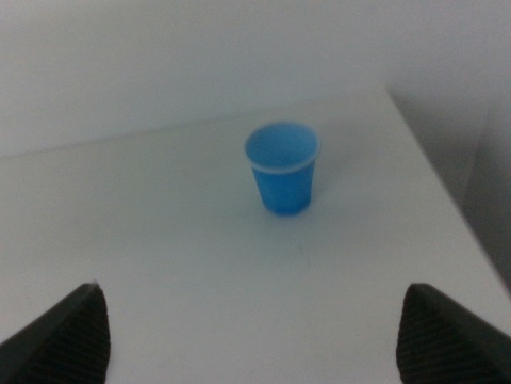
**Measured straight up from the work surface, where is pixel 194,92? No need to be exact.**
47 millimeters

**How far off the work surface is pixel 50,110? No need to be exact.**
61 millimeters

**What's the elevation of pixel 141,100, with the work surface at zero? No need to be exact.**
51 millimeters

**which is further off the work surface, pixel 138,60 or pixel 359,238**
pixel 138,60

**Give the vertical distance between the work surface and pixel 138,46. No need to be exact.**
117 millimeters

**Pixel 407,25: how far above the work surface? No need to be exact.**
77 millimeters

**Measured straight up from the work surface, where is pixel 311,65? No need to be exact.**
51 millimeters

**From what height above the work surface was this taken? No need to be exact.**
358 millimeters

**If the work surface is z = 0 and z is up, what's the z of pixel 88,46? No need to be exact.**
129 millimeters

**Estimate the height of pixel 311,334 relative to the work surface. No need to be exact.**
0 millimeters

